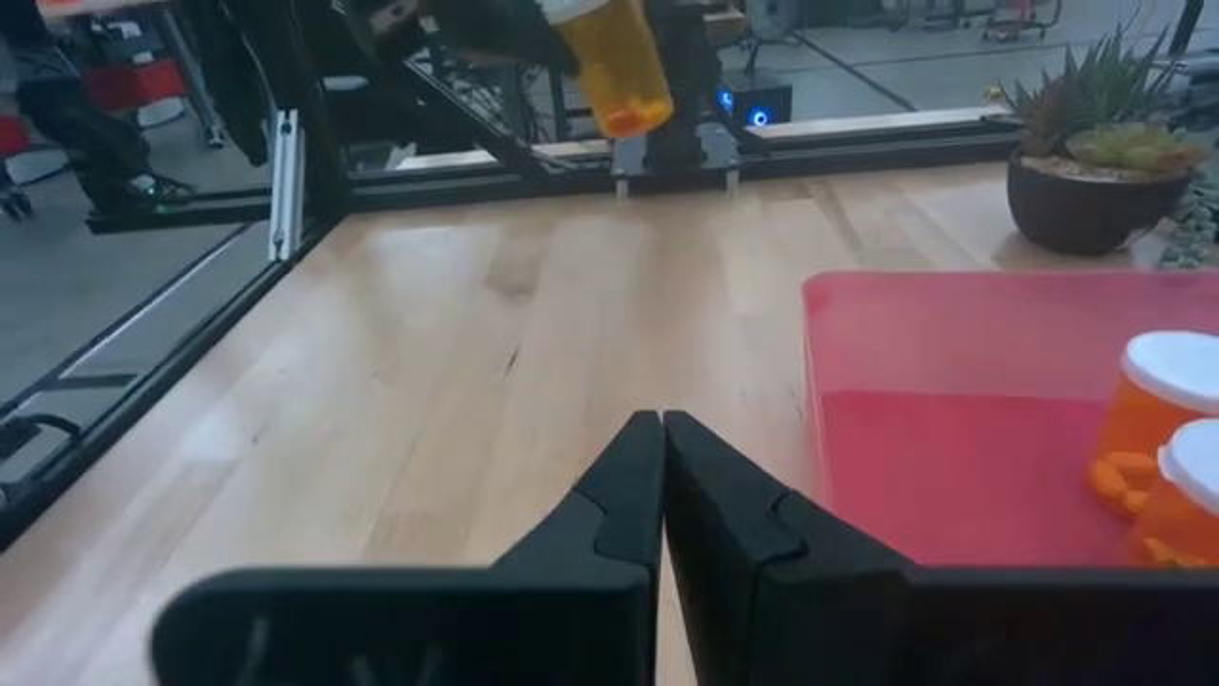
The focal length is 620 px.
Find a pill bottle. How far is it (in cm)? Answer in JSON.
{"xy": [637, 73], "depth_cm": 28.7}
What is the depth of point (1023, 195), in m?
0.423
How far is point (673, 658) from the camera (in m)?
0.214
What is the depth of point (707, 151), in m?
0.595
